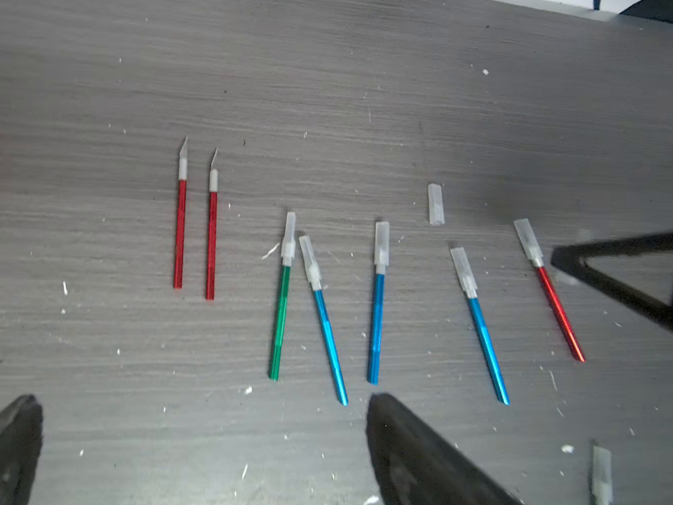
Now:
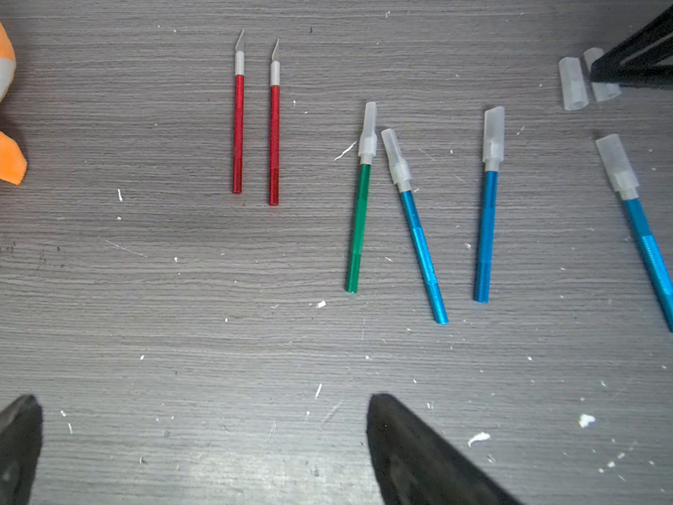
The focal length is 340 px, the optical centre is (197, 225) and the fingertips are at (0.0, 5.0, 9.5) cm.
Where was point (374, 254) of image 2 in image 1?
[292, 343]
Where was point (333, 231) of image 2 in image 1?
[259, 323]
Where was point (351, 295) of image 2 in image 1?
[273, 381]
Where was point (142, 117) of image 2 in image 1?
[90, 211]
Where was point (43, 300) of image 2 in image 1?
out of view
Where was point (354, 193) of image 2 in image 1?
[277, 289]
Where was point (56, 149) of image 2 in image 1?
[0, 239]
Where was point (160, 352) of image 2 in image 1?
[99, 446]
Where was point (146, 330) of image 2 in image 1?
[86, 424]
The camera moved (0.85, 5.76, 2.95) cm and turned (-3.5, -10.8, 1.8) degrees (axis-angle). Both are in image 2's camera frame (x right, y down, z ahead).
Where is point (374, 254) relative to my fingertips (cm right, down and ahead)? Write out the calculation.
Match in image 1: (292, 343)
Lens distortion: small, but non-square pixels can throw off triangulation
Depth ≈ 26.1 cm
Right of the camera ≈ 13.5 cm
Down from the camera ≈ 2.1 cm
From the fingertips = (right, down, depth) - fingertips = (13.5, 2.1, 26.1) - (0.0, 5.0, 9.5) = (13.5, -2.9, 16.6) cm
If I closed now, would that point be between the fingertips? no
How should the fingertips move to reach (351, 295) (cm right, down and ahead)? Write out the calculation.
Match in image 1: (273, 381)
Lens distortion: small, but non-square pixels can throw off triangulation
Depth ≈ 25.6 cm
Right of the camera ≈ 11.6 cm
Down from the camera ≈ 4.9 cm
From the fingertips = (right, down, depth) - fingertips = (11.6, 4.9, 25.6) - (0.0, 5.0, 9.5) = (11.6, -0.1, 16.1) cm
If I closed now, would that point be between the fingertips? no
